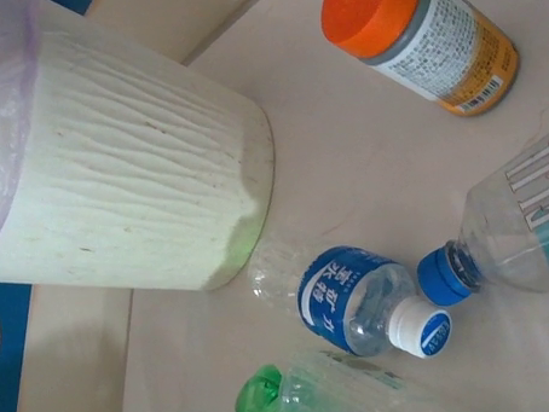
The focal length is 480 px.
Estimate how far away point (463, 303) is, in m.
0.282
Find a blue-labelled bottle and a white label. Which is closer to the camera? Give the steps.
Blue-labelled bottle: at (352, 295), depth ≈ 27.0 cm
White label: at (432, 63), depth ≈ 24.0 cm
Depths: 24.0 < 27.0
Closer: white label
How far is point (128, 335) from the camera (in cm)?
72.7
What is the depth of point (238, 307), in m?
0.481
